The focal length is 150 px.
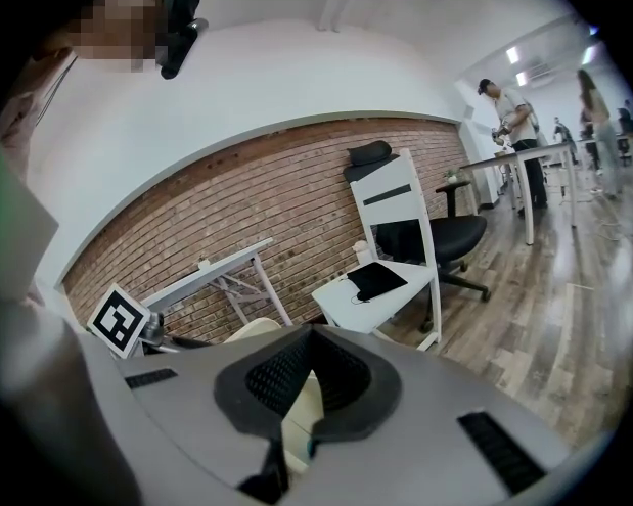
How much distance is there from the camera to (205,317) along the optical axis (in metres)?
0.89

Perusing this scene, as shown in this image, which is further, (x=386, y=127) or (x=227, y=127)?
(x=386, y=127)

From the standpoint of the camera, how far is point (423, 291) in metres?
0.94

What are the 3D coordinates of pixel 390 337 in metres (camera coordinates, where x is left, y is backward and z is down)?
(-0.402, -0.737, 0.465)

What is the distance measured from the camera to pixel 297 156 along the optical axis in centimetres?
95.6

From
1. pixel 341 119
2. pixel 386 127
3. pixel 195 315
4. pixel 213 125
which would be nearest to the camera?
pixel 213 125

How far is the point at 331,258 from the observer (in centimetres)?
108.2

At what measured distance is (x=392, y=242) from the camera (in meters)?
0.73

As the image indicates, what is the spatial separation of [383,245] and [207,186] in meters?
1.17

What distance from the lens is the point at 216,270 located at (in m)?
0.42

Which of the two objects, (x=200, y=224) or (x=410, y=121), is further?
(x=410, y=121)

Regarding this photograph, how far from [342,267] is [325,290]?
450 millimetres

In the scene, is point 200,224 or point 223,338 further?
point 223,338

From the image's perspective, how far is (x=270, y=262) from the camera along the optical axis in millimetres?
978

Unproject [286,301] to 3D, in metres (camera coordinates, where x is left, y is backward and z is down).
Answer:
(0.204, -1.027, 0.331)

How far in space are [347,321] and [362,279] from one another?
0.22m

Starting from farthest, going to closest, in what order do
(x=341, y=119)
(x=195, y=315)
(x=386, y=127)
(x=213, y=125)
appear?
(x=386, y=127) → (x=341, y=119) → (x=195, y=315) → (x=213, y=125)

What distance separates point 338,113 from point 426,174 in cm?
105.5

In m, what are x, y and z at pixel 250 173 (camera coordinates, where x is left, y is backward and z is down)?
(0.431, -0.892, -0.517)

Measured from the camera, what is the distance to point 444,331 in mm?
598

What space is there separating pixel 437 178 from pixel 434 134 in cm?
60.6

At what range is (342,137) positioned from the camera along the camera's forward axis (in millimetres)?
1020

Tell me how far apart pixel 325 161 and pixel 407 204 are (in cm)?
75.1
